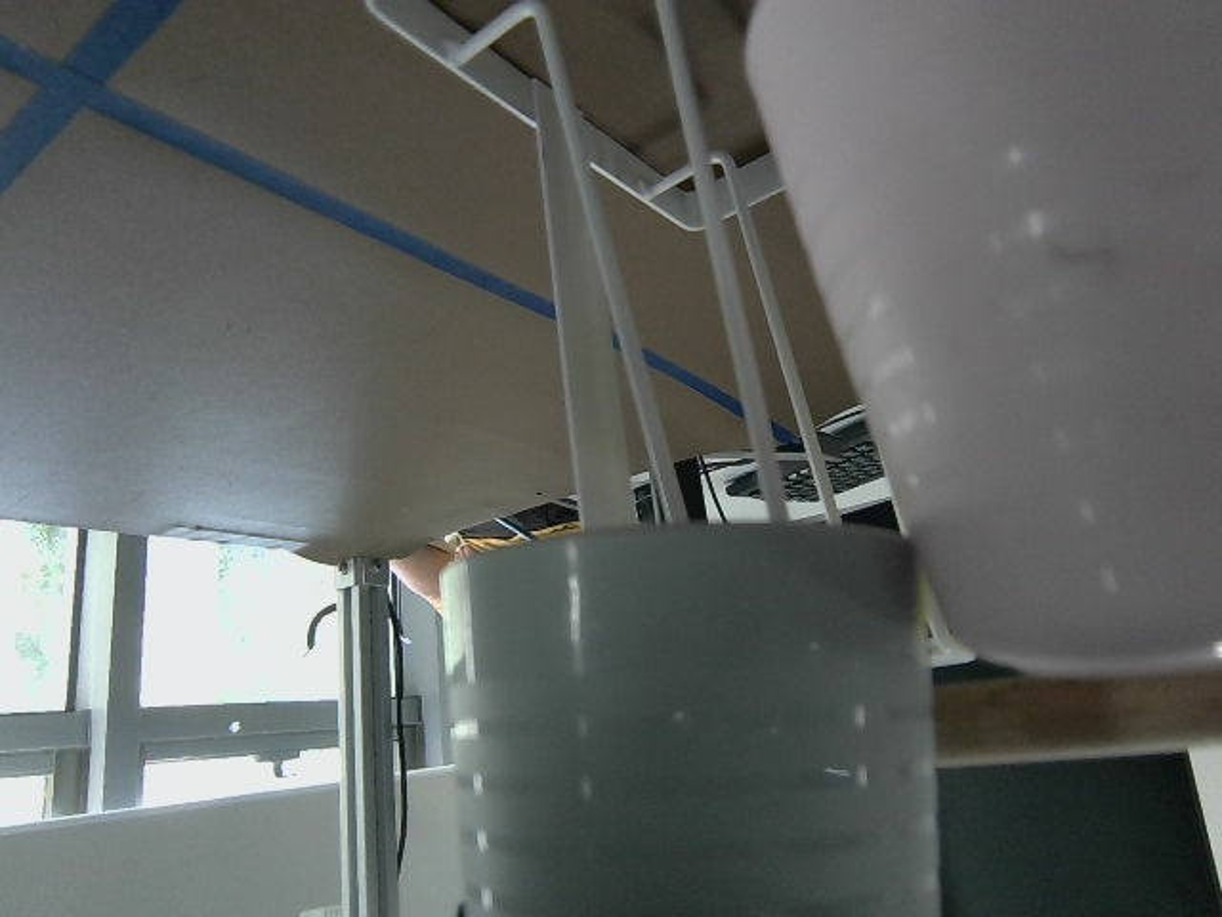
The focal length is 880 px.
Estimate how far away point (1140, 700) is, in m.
0.131
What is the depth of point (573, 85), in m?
0.236
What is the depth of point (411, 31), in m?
0.197
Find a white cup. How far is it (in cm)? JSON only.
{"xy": [694, 734], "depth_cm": 9.2}
